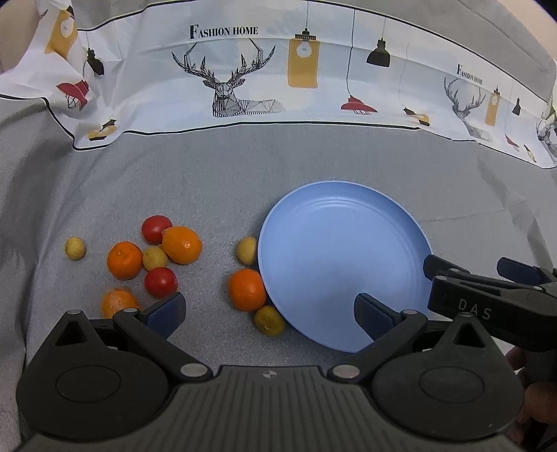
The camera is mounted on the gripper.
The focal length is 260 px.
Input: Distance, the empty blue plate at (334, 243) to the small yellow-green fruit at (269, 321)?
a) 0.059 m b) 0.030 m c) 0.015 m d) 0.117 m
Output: d) 0.117 m
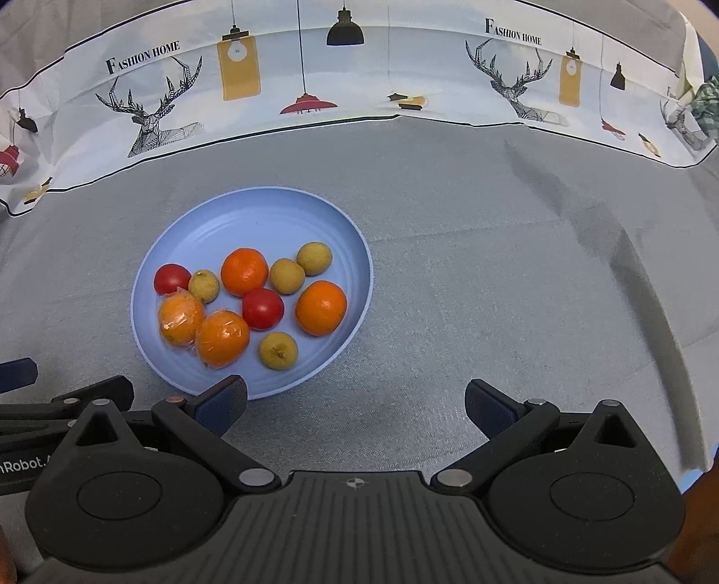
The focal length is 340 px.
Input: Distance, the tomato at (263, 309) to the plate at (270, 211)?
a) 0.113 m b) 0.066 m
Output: a) 0.113 m
